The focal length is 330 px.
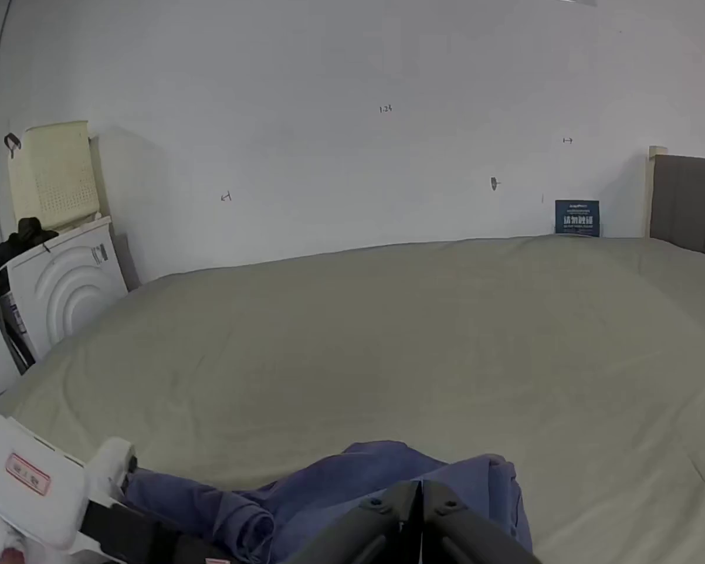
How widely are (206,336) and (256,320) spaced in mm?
109

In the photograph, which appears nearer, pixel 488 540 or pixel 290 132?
pixel 488 540

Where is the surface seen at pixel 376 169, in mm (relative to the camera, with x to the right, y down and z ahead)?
(71, -384, 1103)

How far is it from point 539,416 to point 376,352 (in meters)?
0.237

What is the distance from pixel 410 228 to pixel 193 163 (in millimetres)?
895

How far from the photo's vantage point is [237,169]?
1.201 metres

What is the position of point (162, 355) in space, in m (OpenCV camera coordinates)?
(-0.377, 0.126, 0.586)

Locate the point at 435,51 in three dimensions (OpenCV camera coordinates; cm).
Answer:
(22.7, -77.8, 93.1)

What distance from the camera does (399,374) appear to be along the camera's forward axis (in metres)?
0.395

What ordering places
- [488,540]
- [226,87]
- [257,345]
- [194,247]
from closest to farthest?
[488,540] → [257,345] → [226,87] → [194,247]

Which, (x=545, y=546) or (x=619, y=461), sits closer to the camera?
(x=545, y=546)

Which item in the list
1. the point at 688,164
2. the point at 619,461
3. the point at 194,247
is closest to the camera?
the point at 619,461

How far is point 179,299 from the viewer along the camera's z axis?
938 millimetres

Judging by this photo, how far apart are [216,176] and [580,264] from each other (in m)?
1.257

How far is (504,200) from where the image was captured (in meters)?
1.042

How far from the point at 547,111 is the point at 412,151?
0.483m

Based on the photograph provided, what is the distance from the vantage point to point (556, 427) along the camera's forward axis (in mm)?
258

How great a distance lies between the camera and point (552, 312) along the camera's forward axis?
46.9 cm

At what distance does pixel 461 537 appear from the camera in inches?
2.29

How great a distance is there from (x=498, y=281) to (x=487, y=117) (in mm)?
660

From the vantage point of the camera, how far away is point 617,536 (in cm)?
13.7

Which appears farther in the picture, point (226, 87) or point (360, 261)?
point (226, 87)

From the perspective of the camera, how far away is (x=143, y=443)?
13.68 inches
